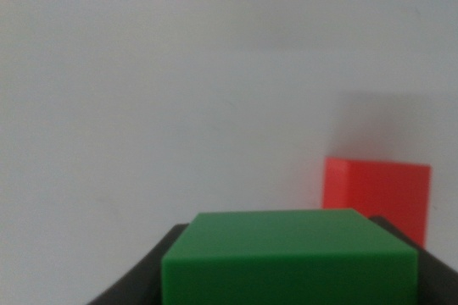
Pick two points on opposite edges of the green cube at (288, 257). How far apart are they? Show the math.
Real span: about 5.7 cm
Edges: (164, 257), (416, 257)
Apparent span = 416 - 164 = 252 px
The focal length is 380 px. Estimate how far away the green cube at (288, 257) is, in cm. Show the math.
Depth = focal length * real span / apparent span = 380 * 5.7 / 252 = 8.6 cm
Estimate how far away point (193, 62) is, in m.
0.251
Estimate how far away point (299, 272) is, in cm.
8.3
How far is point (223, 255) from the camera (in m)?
0.082
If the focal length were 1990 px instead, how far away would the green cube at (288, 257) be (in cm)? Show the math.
Depth = focal length * real span / apparent span = 1990 * 5.7 / 252 = 45.0 cm
